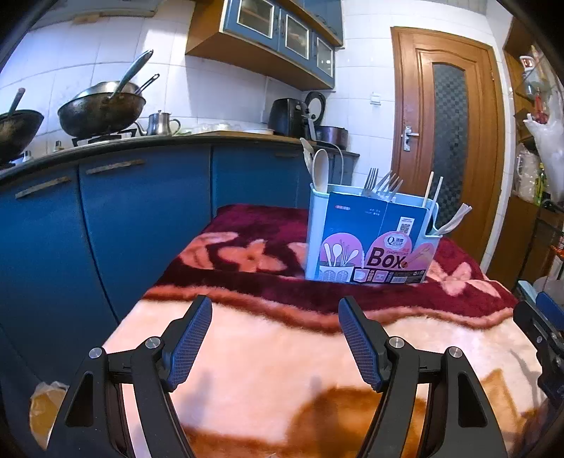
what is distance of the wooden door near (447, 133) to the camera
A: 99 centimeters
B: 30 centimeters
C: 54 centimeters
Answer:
A
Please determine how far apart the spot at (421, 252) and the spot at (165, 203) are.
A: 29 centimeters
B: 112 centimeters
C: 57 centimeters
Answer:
C
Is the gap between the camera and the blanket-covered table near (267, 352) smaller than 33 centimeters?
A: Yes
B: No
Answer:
A
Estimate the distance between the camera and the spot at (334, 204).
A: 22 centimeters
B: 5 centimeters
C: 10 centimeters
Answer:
A
